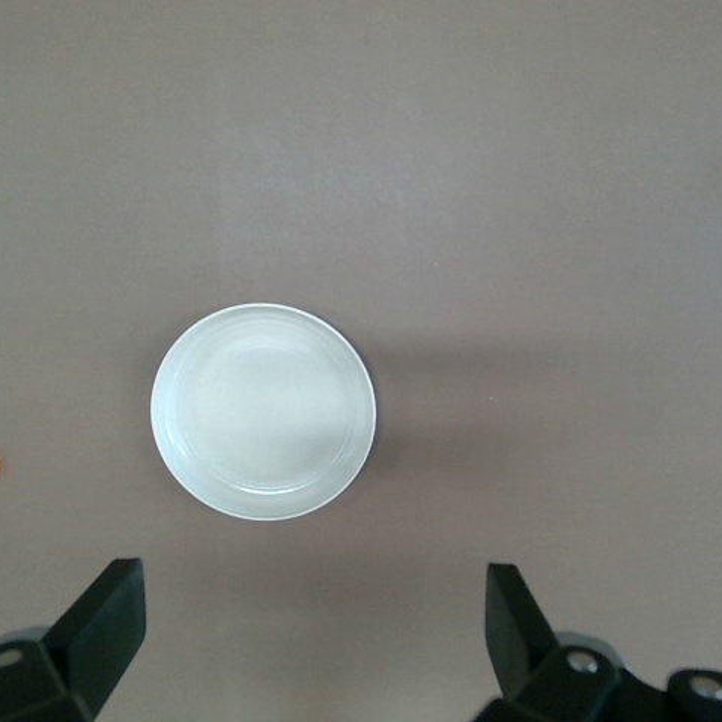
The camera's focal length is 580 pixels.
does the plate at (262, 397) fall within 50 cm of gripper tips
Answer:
Yes
